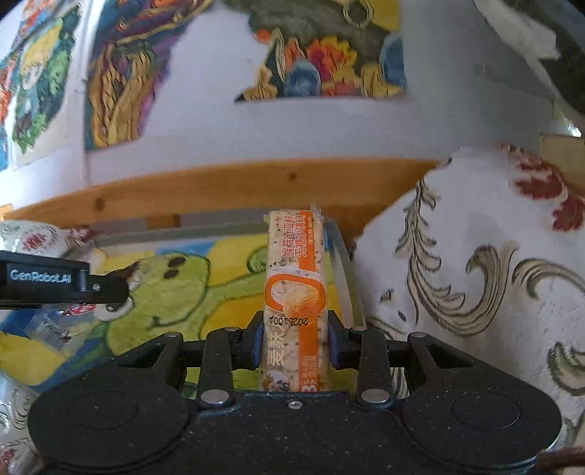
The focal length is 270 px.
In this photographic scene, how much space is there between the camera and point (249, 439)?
0.144 feet

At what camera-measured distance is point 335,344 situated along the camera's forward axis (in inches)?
3.97

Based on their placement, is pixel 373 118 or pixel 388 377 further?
pixel 373 118

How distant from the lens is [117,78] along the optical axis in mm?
309

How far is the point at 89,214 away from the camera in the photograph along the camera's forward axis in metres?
0.320

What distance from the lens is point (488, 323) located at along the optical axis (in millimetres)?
114

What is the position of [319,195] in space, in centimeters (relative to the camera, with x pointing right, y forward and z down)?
(2.6, 30.0, -6.3)

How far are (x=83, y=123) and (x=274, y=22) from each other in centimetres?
36.0

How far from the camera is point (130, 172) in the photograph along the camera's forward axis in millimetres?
365

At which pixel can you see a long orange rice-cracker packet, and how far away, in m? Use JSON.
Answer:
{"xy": [296, 289], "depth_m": 0.130}

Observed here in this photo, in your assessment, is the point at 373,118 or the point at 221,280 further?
the point at 373,118

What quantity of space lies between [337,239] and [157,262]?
0.216 m

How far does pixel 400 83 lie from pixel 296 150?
0.179m

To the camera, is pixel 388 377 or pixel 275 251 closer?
pixel 388 377

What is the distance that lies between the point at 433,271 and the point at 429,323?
36 mm

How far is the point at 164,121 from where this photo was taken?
0.339 meters

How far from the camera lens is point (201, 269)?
0.940 feet

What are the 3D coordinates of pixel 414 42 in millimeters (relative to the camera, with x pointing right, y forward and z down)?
(171, 280, -302)
